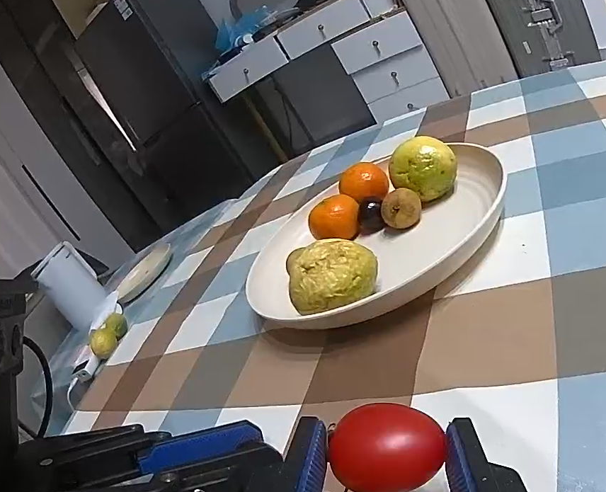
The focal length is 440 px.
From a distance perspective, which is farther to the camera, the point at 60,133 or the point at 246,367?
the point at 60,133

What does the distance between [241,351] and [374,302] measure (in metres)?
0.128

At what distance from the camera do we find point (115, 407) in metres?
0.368

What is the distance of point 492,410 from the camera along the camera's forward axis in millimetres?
155

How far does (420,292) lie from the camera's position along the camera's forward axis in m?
0.223

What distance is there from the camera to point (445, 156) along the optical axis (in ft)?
0.980

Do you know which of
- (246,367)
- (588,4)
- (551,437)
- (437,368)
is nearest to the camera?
(551,437)

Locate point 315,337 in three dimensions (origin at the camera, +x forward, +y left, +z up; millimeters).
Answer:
(269, -7, -57)

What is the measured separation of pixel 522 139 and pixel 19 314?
1.281 feet

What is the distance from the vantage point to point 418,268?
263mm

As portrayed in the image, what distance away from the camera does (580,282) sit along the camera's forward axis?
0.181 meters

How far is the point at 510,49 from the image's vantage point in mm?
1544

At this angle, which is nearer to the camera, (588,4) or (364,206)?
(364,206)

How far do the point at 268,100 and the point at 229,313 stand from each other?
2.335m

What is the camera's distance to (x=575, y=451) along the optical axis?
0.118 m

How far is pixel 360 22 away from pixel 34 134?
8.226 ft

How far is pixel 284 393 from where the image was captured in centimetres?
24.1

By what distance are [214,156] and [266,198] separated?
191.8cm

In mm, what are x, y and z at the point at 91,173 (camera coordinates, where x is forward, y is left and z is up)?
(2853, 1531, 569)

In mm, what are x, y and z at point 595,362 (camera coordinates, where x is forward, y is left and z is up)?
(142, -117, -44)

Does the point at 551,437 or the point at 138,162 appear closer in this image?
the point at 551,437

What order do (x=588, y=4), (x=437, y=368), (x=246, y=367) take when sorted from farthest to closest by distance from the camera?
1. (x=588, y=4)
2. (x=246, y=367)
3. (x=437, y=368)

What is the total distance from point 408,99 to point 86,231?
8.343ft
